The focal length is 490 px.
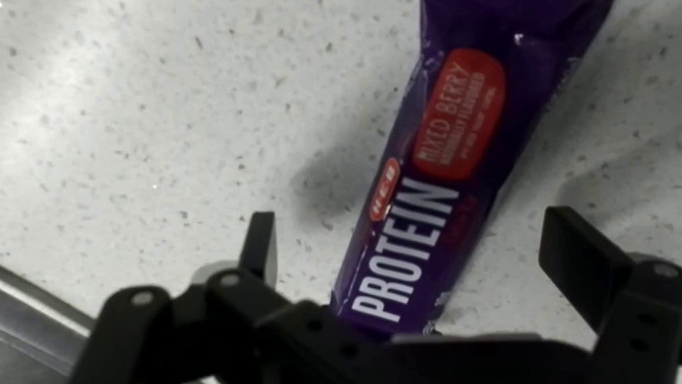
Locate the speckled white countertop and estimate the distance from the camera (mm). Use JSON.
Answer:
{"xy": [149, 103], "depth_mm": 156}

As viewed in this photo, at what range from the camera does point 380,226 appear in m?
0.16

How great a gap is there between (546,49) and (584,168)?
5.2 cm

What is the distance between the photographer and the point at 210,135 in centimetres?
16.1

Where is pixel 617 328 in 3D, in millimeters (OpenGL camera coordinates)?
(48, -24, -90)

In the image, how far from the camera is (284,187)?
17.0cm

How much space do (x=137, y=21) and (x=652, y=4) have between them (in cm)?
14.4

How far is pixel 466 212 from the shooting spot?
0.15 meters

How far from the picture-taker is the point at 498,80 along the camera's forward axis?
0.428 ft

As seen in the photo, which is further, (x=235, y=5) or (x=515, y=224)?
(x=515, y=224)

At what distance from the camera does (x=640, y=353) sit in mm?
84

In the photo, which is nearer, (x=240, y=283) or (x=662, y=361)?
(x=662, y=361)

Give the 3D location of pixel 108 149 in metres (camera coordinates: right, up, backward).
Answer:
(-0.080, 0.015, -0.166)

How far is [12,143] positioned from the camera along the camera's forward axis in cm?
16.6

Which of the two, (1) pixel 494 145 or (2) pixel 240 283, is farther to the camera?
(1) pixel 494 145

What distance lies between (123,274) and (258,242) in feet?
0.29

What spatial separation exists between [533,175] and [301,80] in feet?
0.27

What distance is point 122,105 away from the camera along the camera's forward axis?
6.17 inches
